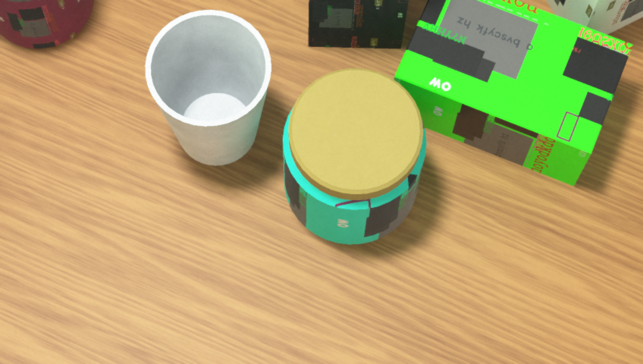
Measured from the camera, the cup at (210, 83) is 37.7 inches away.
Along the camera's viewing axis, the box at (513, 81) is 35.9 inches out.
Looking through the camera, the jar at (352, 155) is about 33.8 inches away.
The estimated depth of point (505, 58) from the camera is 36.1 inches.
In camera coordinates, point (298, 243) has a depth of 37.1 inches.
